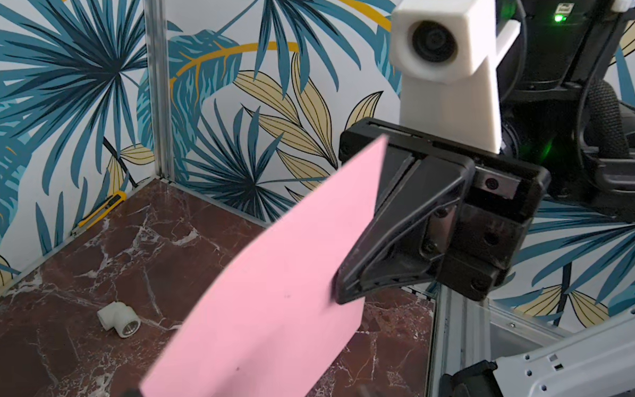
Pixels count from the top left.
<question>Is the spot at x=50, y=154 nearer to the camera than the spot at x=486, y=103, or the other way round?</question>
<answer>the spot at x=486, y=103</answer>
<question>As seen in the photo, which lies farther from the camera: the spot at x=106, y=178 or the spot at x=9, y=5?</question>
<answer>the spot at x=106, y=178</answer>
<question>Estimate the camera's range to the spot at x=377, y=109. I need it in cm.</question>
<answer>69.6 cm</answer>
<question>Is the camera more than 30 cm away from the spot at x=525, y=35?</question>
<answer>no</answer>
